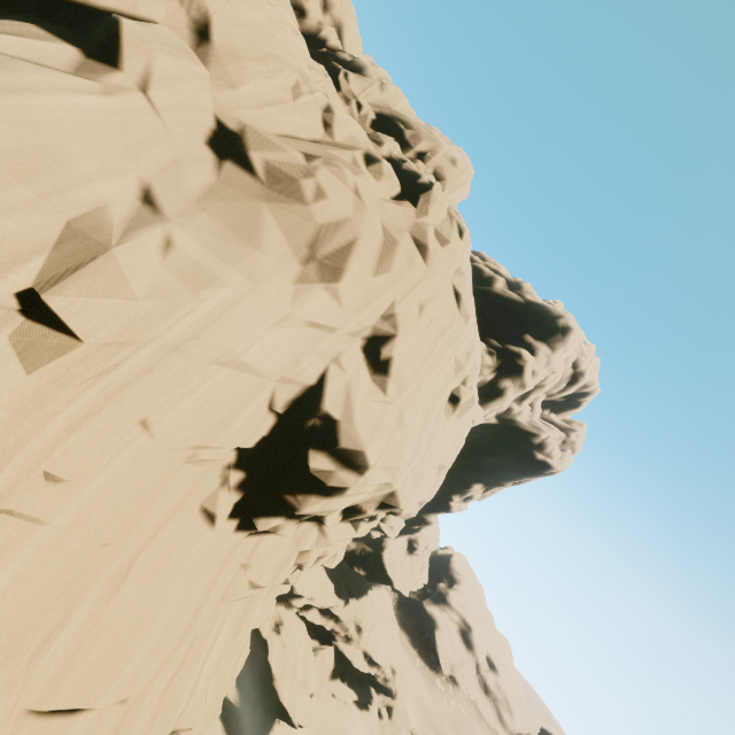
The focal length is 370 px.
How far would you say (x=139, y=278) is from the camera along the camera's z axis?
5191 mm

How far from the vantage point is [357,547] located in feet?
154

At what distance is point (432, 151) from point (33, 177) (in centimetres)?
2038

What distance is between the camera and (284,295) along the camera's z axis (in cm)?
718

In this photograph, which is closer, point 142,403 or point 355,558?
point 142,403

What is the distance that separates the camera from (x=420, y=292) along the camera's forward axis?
435 inches

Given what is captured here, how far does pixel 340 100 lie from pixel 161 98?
525 inches

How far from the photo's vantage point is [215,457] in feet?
27.6

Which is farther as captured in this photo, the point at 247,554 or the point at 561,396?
the point at 561,396

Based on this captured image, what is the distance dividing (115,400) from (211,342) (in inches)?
66.1

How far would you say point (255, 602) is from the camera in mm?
11336

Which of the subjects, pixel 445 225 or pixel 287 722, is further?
pixel 287 722

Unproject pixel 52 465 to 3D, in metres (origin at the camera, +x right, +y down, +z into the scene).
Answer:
(-4.49, 1.40, 5.23)

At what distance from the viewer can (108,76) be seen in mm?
6859

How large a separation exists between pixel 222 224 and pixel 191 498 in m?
6.18

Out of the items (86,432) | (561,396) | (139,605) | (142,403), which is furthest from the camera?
(561,396)

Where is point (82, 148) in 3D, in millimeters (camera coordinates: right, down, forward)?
(-4365, -3346, 5621)

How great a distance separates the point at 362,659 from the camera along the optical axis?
4422 centimetres

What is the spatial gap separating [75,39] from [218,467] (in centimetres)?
915

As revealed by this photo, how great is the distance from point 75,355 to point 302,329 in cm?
431

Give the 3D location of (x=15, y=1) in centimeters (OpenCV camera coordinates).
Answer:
(-691, -718, 722)

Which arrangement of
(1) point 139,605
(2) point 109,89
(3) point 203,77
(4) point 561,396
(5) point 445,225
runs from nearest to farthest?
(2) point 109,89
(1) point 139,605
(3) point 203,77
(5) point 445,225
(4) point 561,396

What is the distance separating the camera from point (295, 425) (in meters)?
9.88
